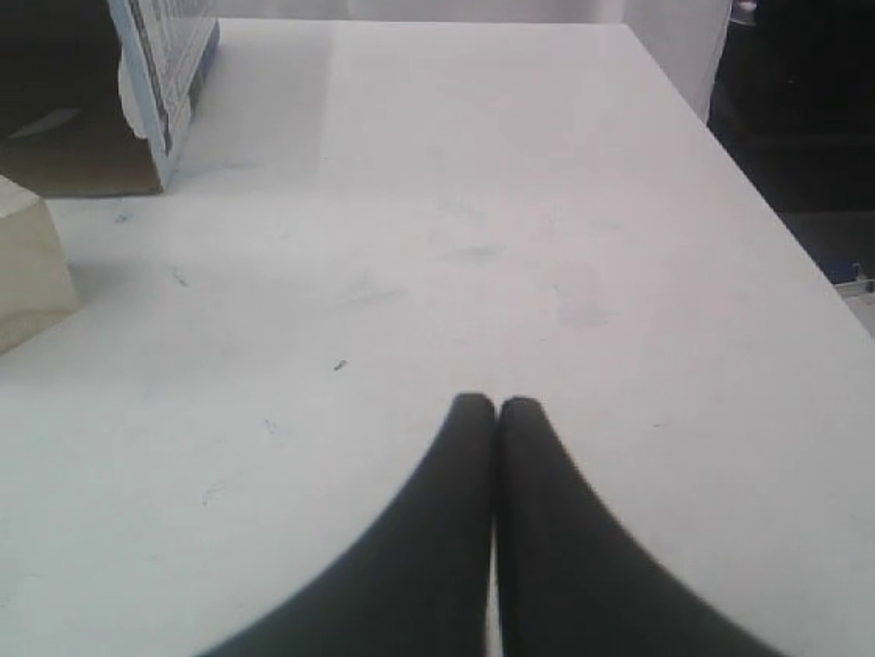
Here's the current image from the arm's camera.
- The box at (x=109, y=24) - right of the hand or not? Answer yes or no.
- no
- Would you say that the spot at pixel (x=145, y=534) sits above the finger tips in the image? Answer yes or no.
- No.
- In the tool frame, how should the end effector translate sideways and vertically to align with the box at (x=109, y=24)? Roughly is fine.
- The gripper should go 20 cm left and 4 cm up.
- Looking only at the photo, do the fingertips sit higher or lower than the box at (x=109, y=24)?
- The fingertips are lower in the photo.
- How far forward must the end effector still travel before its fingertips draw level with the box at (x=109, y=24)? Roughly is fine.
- Around 32 cm forward.
